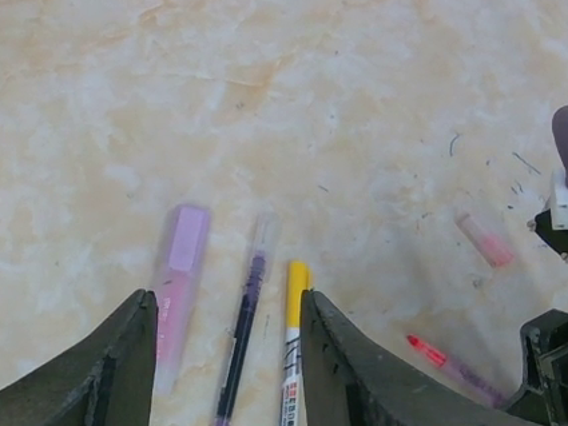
Estimate how far from the lens the loose pink cap seen at (485, 239) is. (in inches)
16.0
How much distance separates the camera from pixel (377, 70) in inches?
17.3
Has the black pen seen at (241, 335) got more than 6 inches of space between it and the camera?
yes
Any idea how far the loose pink cap seen at (485, 239) is from pixel (145, 217) in inches?
9.0
I'd like to know which is nearer the camera: pixel (72, 394) or pixel (145, 217).
pixel (72, 394)
Quick one: depth of the lilac cap seen at (187, 238) in inches?
13.8
At what distance from the camera does pixel (350, 239) appear in inches?
15.3
